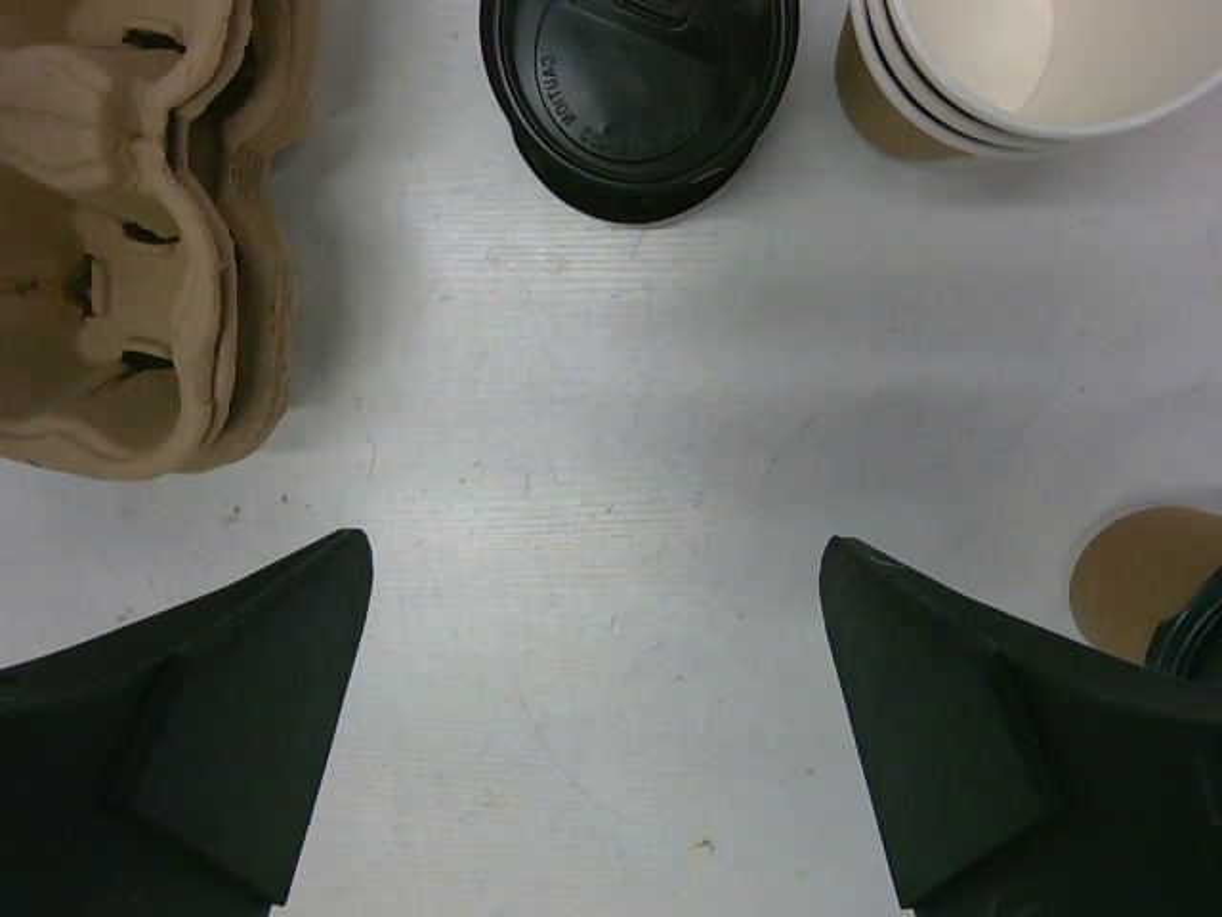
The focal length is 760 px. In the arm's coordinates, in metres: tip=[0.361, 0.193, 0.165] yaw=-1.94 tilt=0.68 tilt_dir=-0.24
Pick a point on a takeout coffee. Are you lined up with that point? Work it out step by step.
Takeout coffee: at (1137, 575)
Going straight down, the gripper lands at: (641, 424)
Gap right in the image ≈ 0.171 m
Gap up in the image ≈ -0.040 m
Image right, in the arm's axes = (cos(yaw), sin(yaw)) = (cos(-1.94), sin(-1.94)) = (-0.361, -0.933)
Image up, in the arm's axes = (-sin(yaw), cos(yaw)) = (0.933, -0.361)
Move = gap right · image right + gap up · image up = 0.171 · (-0.361, -0.933) + (-0.040) · (0.933, -0.361) = (-0.099, -0.145) m
Target = tip + move = (0.361, 0.193) + (-0.099, -0.145) = (0.262, 0.048) m
Distance to move = √((-0.099)² + (-0.145)²) = 0.176 m
Lined up (within 0.02 m)? 0.176 ≥ 0.02, so no
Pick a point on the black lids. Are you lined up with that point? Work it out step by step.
Black lids: at (640, 98)
Going straight down, the gripper lands at: (641, 424)
Gap right in the image ≈ 0.002 m
Gap up in the image ≈ 0.111 m
Image right, in the arm's axes = (cos(yaw), sin(yaw)) = (cos(-1.94), sin(-1.94)) = (-0.361, -0.933)
Image up, in the arm's axes = (-sin(yaw), cos(yaw)) = (0.933, -0.361)
Move = gap right · image right + gap up · image up = 0.002 · (-0.361, -0.933) + 0.111 · (0.933, -0.361) = (0.103, -0.042) m
Target = tip + move = (0.361, 0.193) + (0.103, -0.042) = (0.464, 0.151) m
Distance to move = √(0.103² + (-0.042)²) = 0.111 m
Lined up (within 0.02 m)? 0.111 ≥ 0.02, so no
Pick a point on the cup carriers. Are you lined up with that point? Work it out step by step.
Cup carriers: at (115, 251)
Going straight down, the gripper lands at: (641, 424)
Gap right in the image ≈ -0.176 m
Gap up in the image ≈ 0.066 m
Image right, in the arm's axes = (cos(yaw), sin(yaw)) = (cos(-1.94), sin(-1.94)) = (-0.361, -0.933)
Image up, in the arm's axes = (-sin(yaw), cos(yaw)) = (0.933, -0.361)
Move = gap right · image right + gap up · image up = -0.176 · (-0.361, -0.933) + 0.066 · (0.933, -0.361) = (0.125, 0.140) m
Target = tip + move = (0.361, 0.193) + (0.125, 0.140) = (0.486, 0.333) m
Distance to move = √(0.125² + 0.140²) = 0.188 m
Lined up (within 0.02 m)? 0.188 ≥ 0.02, so no
